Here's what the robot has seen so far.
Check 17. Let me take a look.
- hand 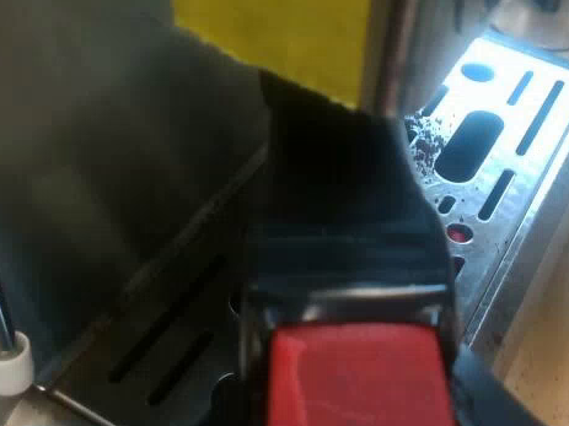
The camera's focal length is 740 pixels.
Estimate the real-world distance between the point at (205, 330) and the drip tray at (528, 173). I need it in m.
0.17 m
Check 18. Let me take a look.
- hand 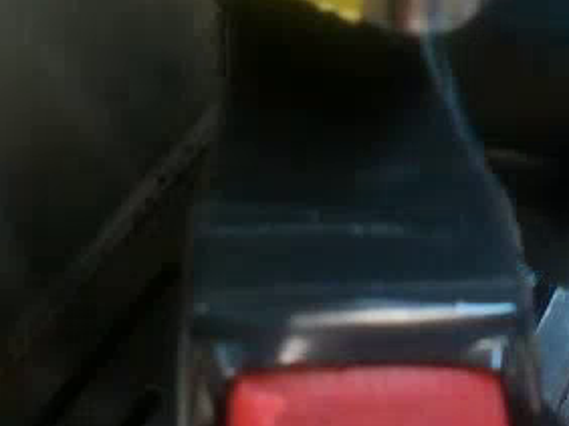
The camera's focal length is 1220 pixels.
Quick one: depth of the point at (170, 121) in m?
0.31 m
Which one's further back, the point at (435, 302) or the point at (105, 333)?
the point at (105, 333)
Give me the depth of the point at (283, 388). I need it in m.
0.09 m
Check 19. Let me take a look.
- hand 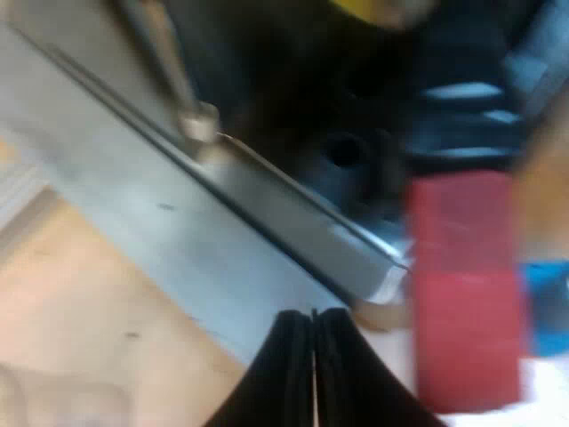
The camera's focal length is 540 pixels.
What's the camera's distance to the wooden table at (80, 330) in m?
0.32 m
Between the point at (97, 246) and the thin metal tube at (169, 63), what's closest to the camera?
the thin metal tube at (169, 63)
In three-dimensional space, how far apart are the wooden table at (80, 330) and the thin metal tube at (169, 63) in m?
0.18 m
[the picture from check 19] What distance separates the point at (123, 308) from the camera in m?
0.32 m
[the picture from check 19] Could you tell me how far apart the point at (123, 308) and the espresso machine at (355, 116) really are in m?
0.17 m
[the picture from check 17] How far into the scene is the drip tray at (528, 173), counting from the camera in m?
0.34 m
